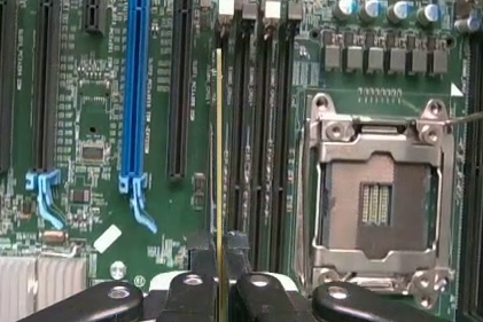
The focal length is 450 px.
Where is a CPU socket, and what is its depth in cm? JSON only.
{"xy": [378, 196], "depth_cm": 21.7}
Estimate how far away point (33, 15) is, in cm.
21.1
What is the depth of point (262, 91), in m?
0.214
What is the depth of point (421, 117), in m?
0.218
